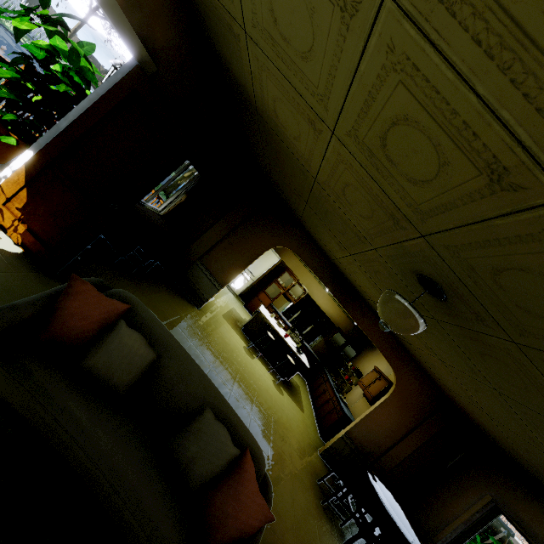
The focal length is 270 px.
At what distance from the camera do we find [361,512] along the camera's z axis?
4.57 m

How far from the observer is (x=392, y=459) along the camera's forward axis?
5.68 meters

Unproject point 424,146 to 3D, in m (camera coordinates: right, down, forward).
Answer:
(0.76, -0.63, 1.36)

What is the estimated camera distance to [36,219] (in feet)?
9.02

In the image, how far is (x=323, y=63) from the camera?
61.1 inches

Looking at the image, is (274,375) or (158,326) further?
(274,375)

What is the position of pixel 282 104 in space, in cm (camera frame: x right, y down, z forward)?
(9, -145, 237)

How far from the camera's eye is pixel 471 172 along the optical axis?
4.08ft

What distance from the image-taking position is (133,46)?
248 centimetres

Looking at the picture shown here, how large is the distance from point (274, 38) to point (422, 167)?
127 cm

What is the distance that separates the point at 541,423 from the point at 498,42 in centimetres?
332

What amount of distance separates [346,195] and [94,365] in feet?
7.93

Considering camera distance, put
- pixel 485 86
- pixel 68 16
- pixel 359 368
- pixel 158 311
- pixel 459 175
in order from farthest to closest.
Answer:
pixel 359 368 → pixel 158 311 → pixel 68 16 → pixel 459 175 → pixel 485 86

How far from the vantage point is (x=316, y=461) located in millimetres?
5332

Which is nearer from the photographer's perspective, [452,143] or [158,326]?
[452,143]

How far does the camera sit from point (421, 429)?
5.67 metres

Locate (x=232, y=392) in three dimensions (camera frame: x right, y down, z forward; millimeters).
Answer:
(-643, 1957, 4426)

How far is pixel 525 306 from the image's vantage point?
1577 mm

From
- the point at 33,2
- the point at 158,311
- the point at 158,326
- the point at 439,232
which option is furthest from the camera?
the point at 33,2

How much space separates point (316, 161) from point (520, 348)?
2.21 meters

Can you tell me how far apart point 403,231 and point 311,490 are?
14.3 feet

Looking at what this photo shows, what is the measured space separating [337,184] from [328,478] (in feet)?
18.1
